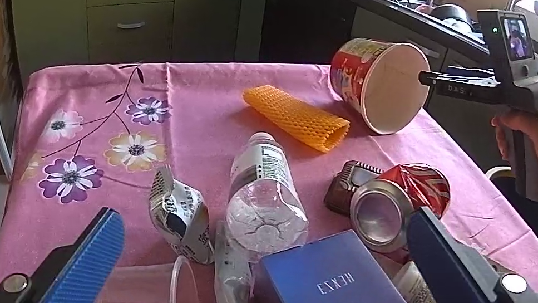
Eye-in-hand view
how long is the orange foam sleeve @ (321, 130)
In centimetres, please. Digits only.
14.8
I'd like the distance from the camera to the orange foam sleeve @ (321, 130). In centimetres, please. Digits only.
41.4
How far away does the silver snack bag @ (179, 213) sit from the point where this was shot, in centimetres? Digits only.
22.8
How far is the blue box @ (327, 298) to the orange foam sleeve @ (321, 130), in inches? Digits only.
9.6
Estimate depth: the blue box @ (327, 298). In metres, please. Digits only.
0.191
